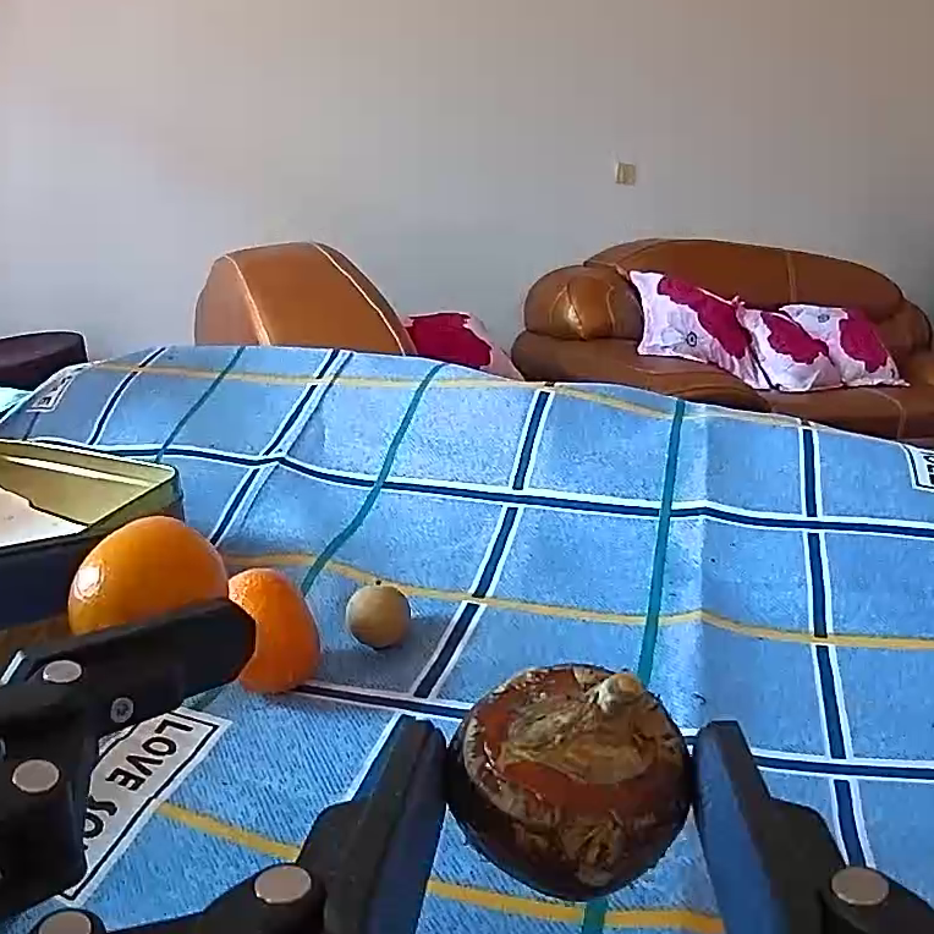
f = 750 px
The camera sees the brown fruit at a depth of 0.11 meters.
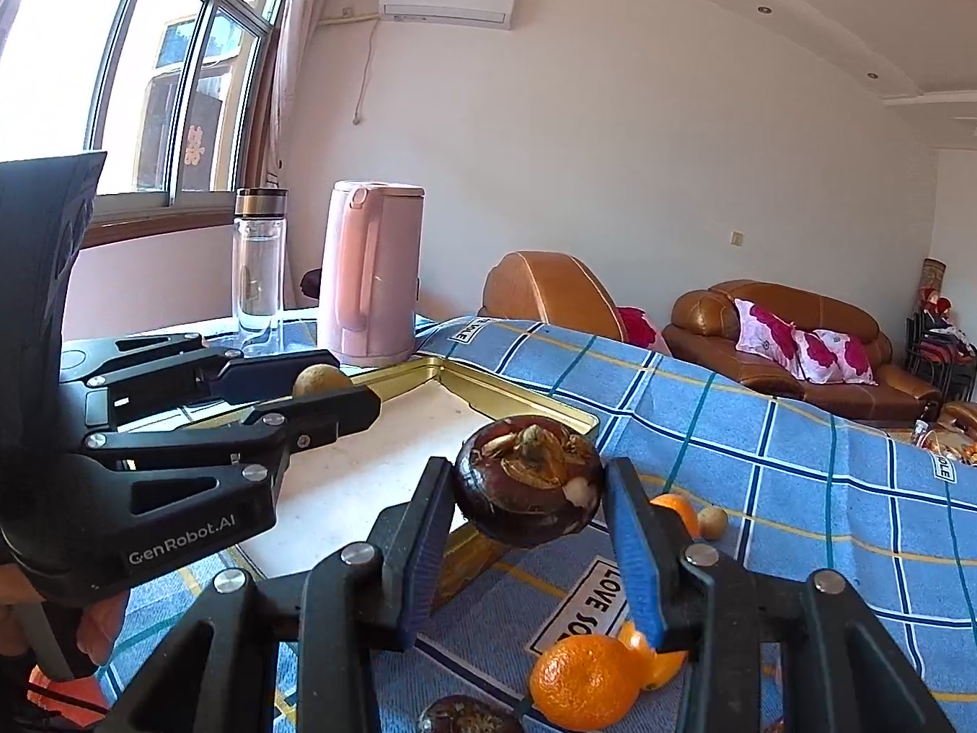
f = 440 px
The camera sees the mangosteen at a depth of 0.10 meters.
